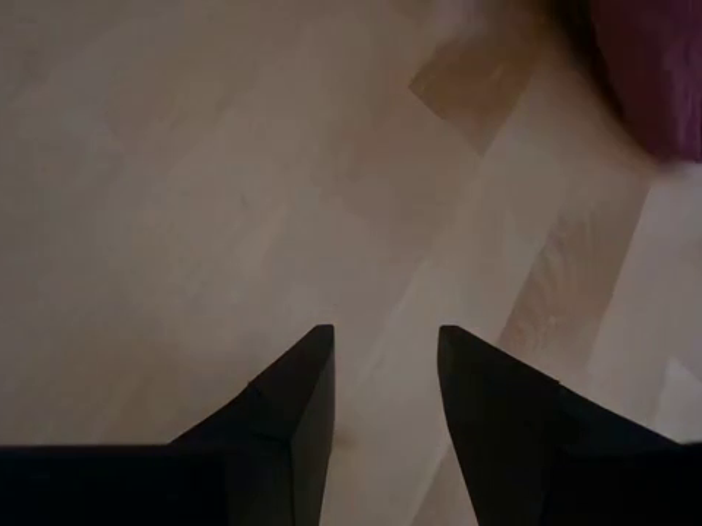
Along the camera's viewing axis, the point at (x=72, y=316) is 4.8 inches out.
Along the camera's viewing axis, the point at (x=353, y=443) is 5.7 inches out.
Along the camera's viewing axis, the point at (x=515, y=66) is 8.6 inches out.
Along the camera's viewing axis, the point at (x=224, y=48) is 6.3 inches out.
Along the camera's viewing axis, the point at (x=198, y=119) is 5.9 inches out.
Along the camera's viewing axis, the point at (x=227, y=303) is 5.5 inches out.
